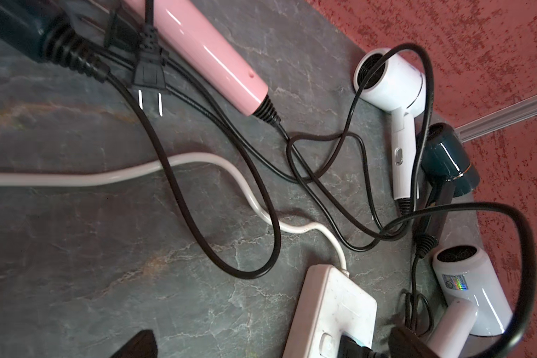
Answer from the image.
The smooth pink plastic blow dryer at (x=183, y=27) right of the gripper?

no

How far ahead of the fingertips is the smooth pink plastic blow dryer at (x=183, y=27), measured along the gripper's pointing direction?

14.6 cm

